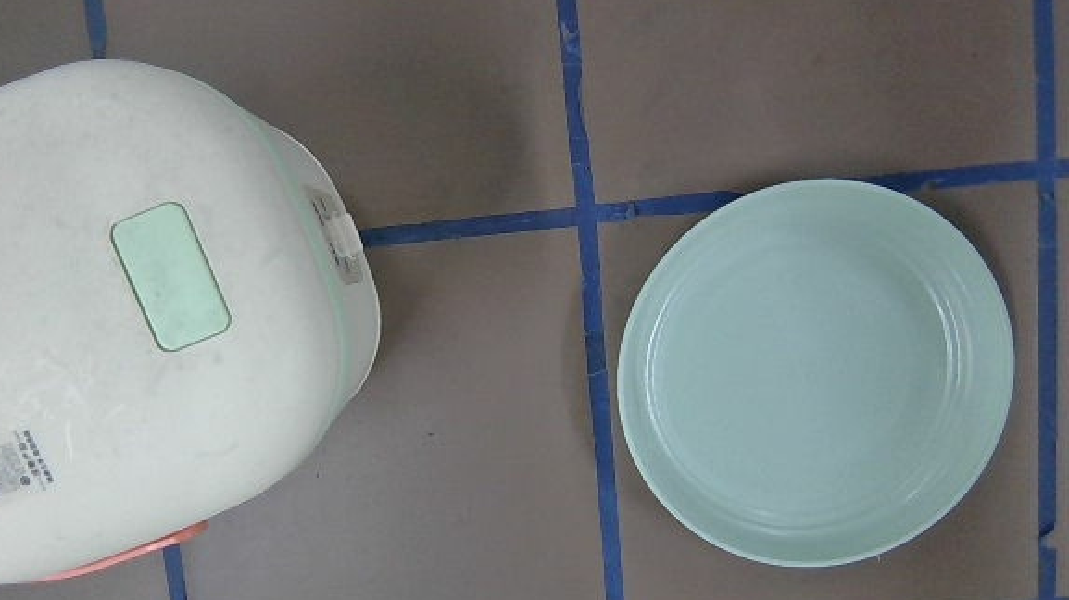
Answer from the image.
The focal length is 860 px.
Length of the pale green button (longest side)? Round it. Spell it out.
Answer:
four centimetres
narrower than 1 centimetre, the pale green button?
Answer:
no
